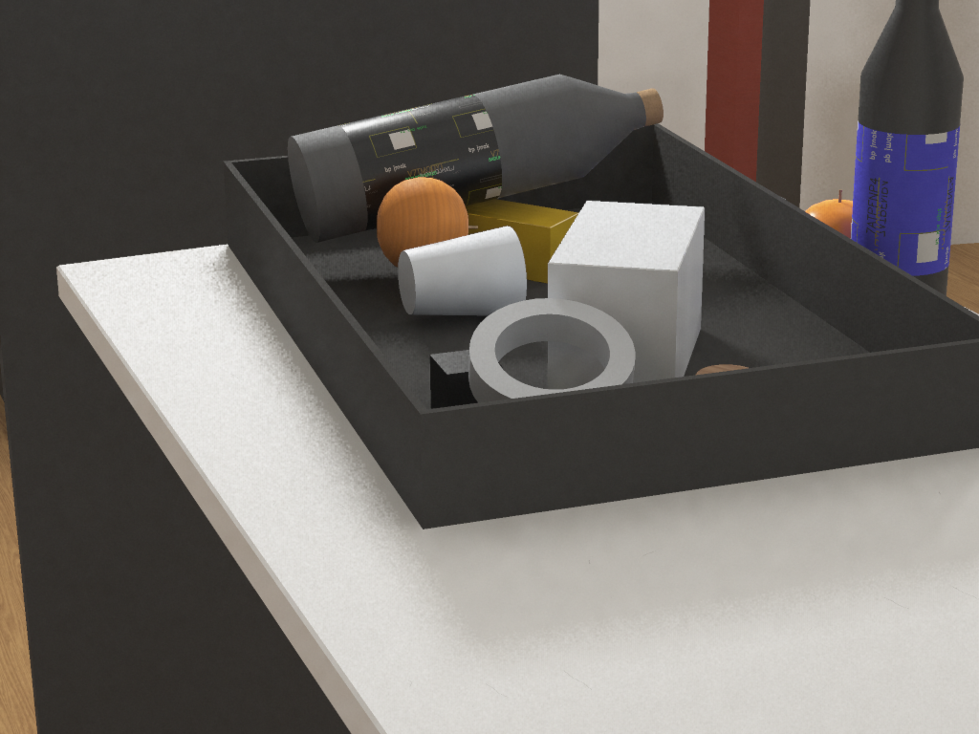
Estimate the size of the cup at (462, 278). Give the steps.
True size ≈ 9.7 cm
Edges: (401, 293), (524, 264)
Apparent size = √((524 − 401)² + (293 − 264)²) = 126 px
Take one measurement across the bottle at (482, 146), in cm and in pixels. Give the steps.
True size ≈ 31.6 cm
Edges: (295, 191), (661, 105)
Apparent size = √((661 − 295)² + (191 − 105)²) = 376 px
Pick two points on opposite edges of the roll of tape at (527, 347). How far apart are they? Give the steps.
True size ≈ 10.8 cm
Edges: (469, 355), (629, 335)
Apparent size = √((629 − 469)² + (355 − 335)²) = 161 px
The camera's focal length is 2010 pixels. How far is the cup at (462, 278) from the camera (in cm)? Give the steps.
Depth = focal length × true size ÷ apparent size = 2010 × 9.7 ÷ 126 = 154.7 cm
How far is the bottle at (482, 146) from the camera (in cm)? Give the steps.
Depth = focal length × true size ÷ apparent size = 2010 × 31.6 ÷ 376 = 168.9 cm
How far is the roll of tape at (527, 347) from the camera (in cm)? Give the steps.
Depth = focal length × true size ÷ apparent size = 2010 × 10.8 ÷ 161 = 134.8 cm
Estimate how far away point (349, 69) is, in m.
2.056
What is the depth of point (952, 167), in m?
1.512
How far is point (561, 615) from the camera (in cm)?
110.7
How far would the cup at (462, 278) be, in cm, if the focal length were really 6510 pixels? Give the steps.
Depth = focal length × true size ÷ apparent size = 6510 × 9.7 ÷ 126 = 501.2 cm
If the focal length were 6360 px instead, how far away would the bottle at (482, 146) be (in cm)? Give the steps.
Depth = focal length × true size ÷ apparent size = 6360 × 31.6 ÷ 376 = 534.5 cm
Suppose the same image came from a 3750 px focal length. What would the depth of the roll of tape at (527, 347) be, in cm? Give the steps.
Depth = focal length × true size ÷ apparent size = 3750 × 10.8 ÷ 161 = 251.6 cm
